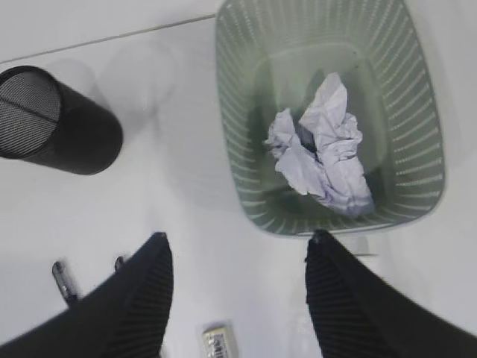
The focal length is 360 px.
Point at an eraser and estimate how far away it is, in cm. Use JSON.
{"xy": [220, 342], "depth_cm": 33.5}
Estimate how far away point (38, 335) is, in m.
0.07
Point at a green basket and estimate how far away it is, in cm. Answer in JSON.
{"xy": [242, 171], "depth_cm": 30.5}
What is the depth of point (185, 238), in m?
0.37
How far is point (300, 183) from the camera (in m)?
0.30
